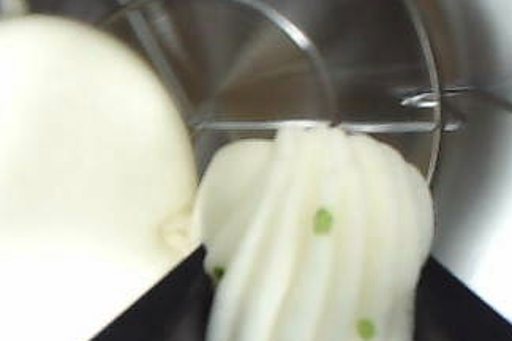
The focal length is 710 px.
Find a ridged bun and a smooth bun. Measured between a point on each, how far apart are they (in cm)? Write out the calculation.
Ridged bun: at (315, 313), depth ~ 9.9 cm
Smooth bun: at (52, 191), depth ~ 17.1 cm
Difference across the image ~ 6.2 cm
Depth difference = 17.1 - 9.9 = 7.2 cm
Straight-line distance = sqrt(difference across the image**2 + depth difference**2) = sqrt(6.2**2 + 7.2**2) = 9.5 cm
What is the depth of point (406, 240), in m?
0.108
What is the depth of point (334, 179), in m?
0.111
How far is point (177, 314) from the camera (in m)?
0.095
